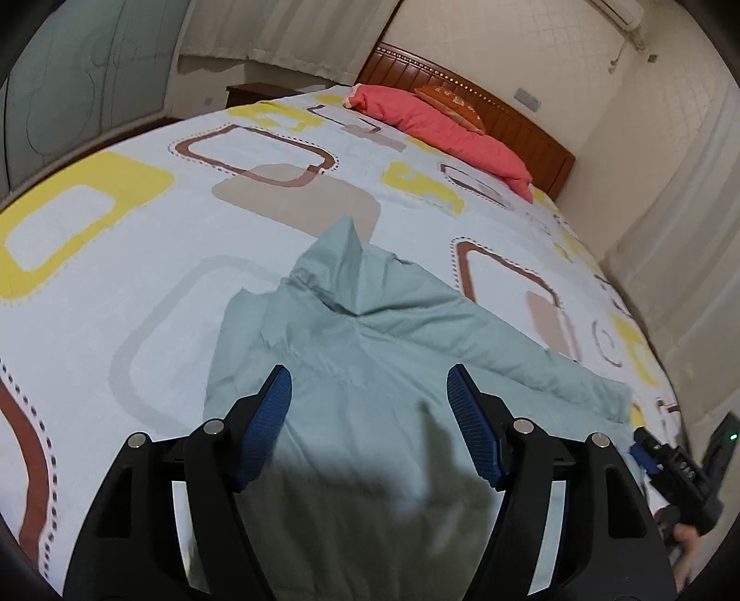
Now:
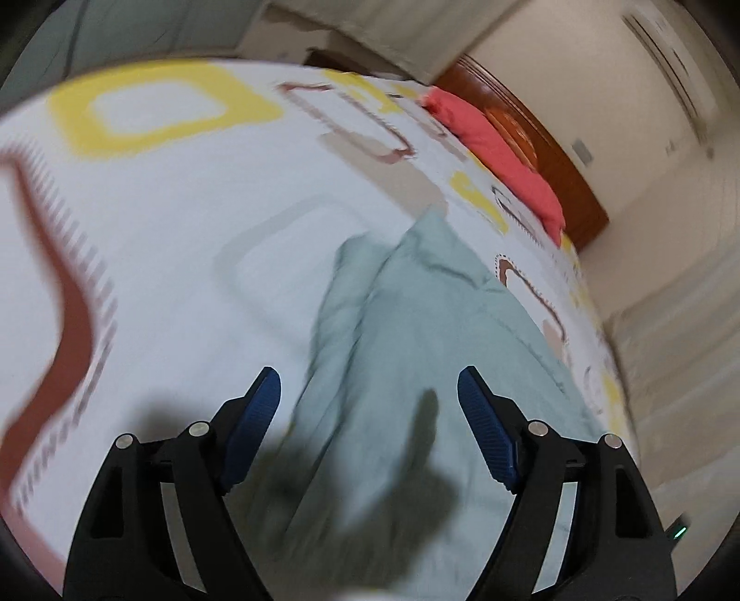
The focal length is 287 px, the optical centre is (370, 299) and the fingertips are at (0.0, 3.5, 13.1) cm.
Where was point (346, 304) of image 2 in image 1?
[231, 375]
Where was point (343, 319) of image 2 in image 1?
[226, 394]
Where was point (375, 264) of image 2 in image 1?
[259, 317]
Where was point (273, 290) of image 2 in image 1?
[162, 382]
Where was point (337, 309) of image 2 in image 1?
[221, 384]
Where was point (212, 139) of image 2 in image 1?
[103, 239]
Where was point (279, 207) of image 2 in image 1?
[164, 290]
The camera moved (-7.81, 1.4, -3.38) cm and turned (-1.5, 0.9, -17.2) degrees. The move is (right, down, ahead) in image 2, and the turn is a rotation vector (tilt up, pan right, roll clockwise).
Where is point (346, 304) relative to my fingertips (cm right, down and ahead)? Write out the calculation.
Match in image 1: (231, 375)
Lens distortion: too large to triangulate
Depth: about 16.3 cm
Right of the camera = (x - centre x) * depth / focal length = (346 - 370) * 16.3 / 287 = -1.4 cm
Down from the camera = (y - centre y) * depth / focal length = (304 - 299) * 16.3 / 287 = 0.3 cm
Offset = (right, down, depth) - fingertips = (-1.4, 0.3, 16.3) - (0.0, 3.5, 13.1) = (-1.4, -3.2, 3.2) cm
If I closed now, would that point be between the fingertips? no
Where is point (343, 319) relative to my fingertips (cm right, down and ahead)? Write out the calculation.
Match in image 1: (226, 394)
Lens distortion: too large to triangulate
Depth: about 15.6 cm
Right of the camera = (x - centre x) * depth / focal length = (343 - 370) * 15.6 / 287 = -1.5 cm
Down from the camera = (y - centre y) * depth / focal length = (319 - 299) * 15.6 / 287 = 1.1 cm
Offset = (right, down, depth) - fingertips = (-1.5, 1.1, 15.6) - (0.0, 3.5, 13.1) = (-1.5, -2.4, 2.5) cm
If I closed now, would that point be between the fingertips? no
